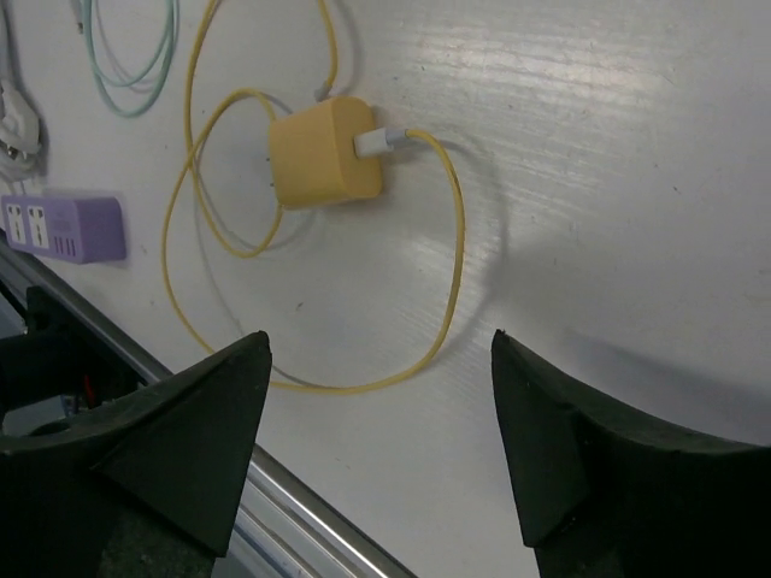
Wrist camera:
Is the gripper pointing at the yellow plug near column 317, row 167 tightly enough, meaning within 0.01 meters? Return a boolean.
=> False
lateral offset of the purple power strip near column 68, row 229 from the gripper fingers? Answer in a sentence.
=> The left/right gap between the gripper fingers and the purple power strip near column 68, row 229 measures 23.9 centimeters to the left.
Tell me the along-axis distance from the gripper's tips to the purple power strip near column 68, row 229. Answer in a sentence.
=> In the pointing direction, the distance still to close between the jaws and the purple power strip near column 68, row 229 is 17.3 centimeters.
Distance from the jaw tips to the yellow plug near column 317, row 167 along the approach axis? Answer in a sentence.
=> The approach-axis offset between the TCP and the yellow plug near column 317, row 167 is 8.4 centimeters.
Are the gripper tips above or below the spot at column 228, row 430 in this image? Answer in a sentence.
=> The gripper tips appear above the spot at column 228, row 430 in the image.
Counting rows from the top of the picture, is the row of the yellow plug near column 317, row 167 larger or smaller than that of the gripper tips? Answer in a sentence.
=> The row number is smaller for the yellow plug near column 317, row 167.
